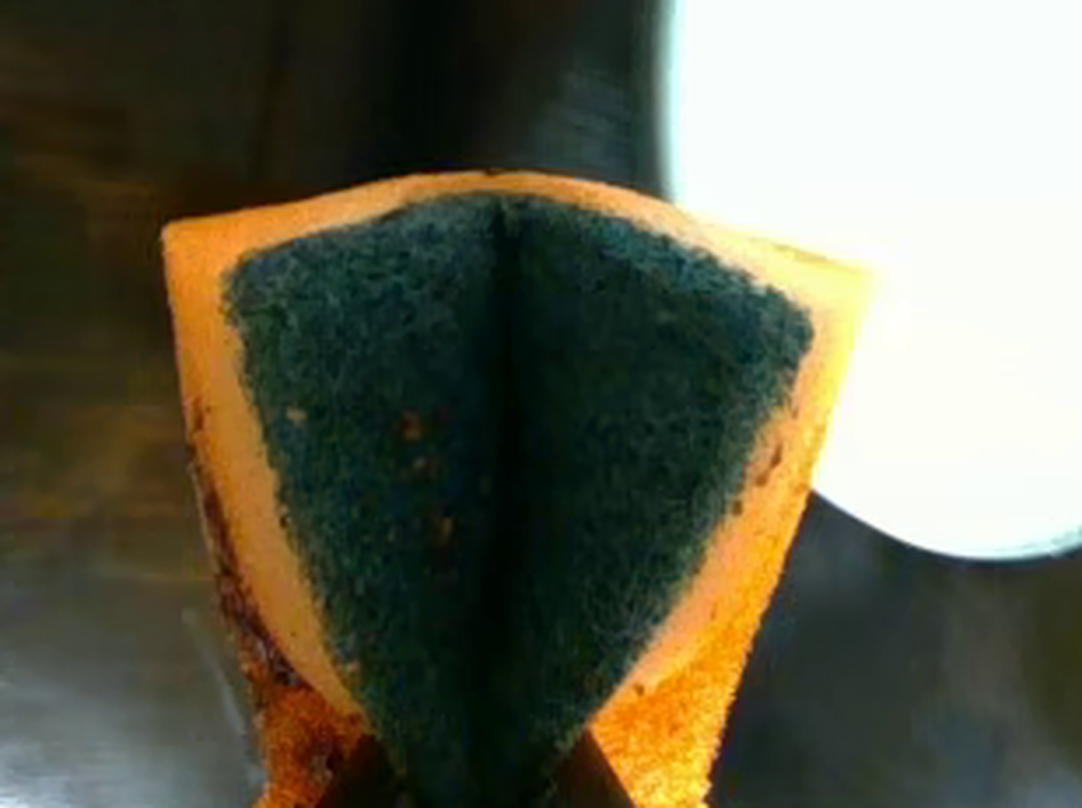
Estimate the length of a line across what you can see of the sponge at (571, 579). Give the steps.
Physical size ~ 4.4 cm
Opposite edges: (223, 591), (776, 572)
Size in the image = sqrt((776 - 223)**2 + (591 - 572)**2) = 553 px
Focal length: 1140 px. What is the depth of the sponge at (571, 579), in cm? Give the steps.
Depth = focal length * physical size / size in the image = 1140 * 4.4 / 553 = 9.1 cm
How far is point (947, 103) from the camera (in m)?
0.20
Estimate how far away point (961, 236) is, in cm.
21.4
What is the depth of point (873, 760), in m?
0.24
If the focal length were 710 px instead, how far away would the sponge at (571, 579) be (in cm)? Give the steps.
Depth = focal length * physical size / size in the image = 710 * 4.4 / 553 = 5.6 cm
